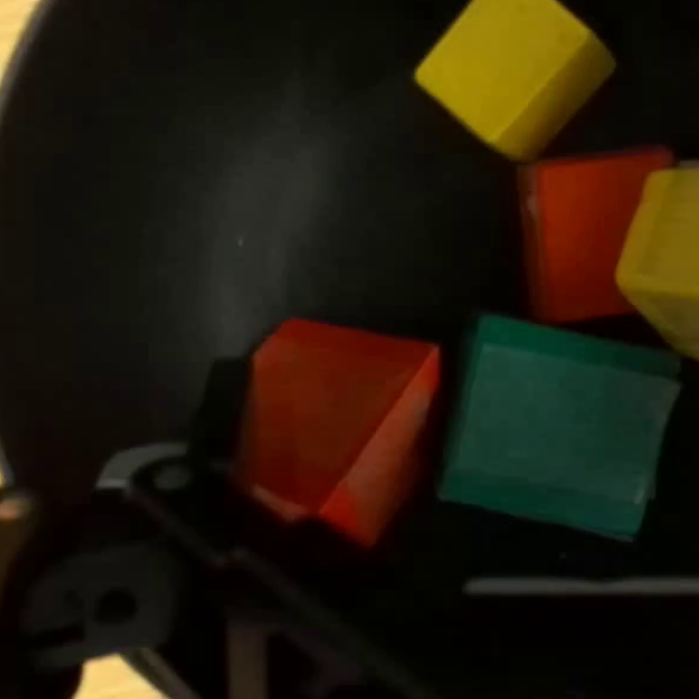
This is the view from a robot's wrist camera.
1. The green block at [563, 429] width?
4.1 cm
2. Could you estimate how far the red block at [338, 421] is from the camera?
16.2 cm
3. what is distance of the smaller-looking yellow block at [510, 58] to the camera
16.7 cm
